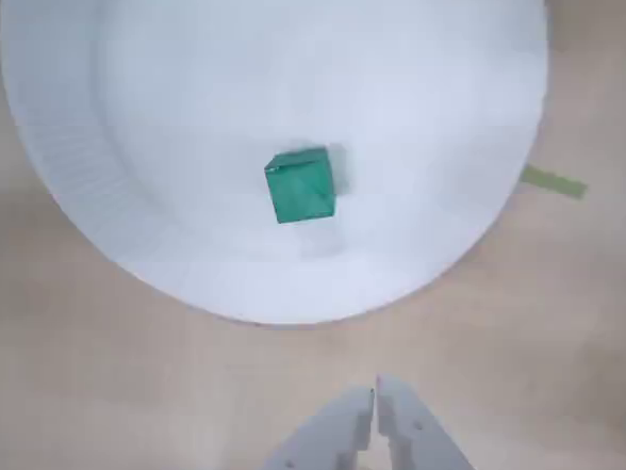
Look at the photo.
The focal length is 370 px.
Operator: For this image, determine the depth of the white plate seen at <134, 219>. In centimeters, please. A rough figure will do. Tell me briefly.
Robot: It's about 14 cm away.
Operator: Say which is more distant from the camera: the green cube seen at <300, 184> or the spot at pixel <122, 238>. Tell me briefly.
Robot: Farther: the spot at pixel <122, 238>
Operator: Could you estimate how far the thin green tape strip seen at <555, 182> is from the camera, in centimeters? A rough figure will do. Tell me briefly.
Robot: Estimated at 14 cm.
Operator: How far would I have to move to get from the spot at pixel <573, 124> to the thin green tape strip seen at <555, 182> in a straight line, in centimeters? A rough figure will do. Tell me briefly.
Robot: That's roughly 2 cm.
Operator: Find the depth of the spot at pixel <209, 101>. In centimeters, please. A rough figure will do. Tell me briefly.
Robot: 13 cm.
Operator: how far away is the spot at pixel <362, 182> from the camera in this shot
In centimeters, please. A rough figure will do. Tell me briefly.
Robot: 14 cm.
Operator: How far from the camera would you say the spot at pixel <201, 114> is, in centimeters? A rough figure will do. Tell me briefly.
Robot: Roughly 13 cm from the viewpoint.
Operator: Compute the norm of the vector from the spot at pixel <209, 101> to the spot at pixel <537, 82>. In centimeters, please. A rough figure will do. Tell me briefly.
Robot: roughly 11 cm
